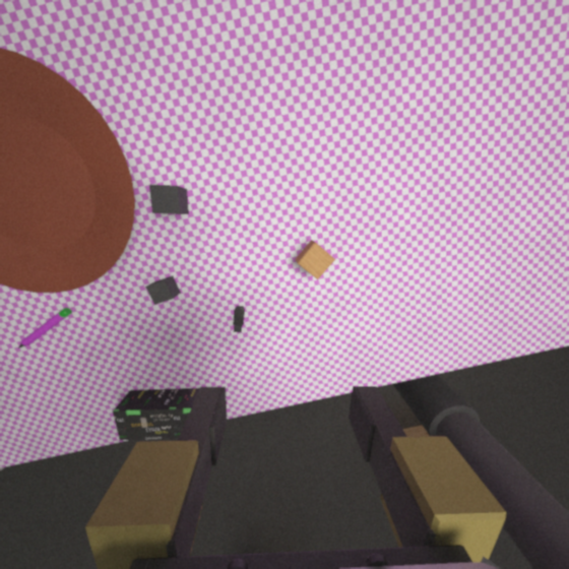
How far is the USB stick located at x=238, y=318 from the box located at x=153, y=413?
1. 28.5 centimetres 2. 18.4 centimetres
2. 18.4 centimetres
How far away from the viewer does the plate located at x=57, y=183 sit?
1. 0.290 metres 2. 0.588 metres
1. 0.290 metres
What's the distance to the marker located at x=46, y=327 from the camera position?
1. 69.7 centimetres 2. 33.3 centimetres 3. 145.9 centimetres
2. 33.3 centimetres
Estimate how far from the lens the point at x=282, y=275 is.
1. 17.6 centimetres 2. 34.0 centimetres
2. 34.0 centimetres
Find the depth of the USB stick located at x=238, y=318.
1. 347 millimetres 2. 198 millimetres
1. 347 millimetres
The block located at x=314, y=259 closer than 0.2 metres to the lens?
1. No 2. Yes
1. No
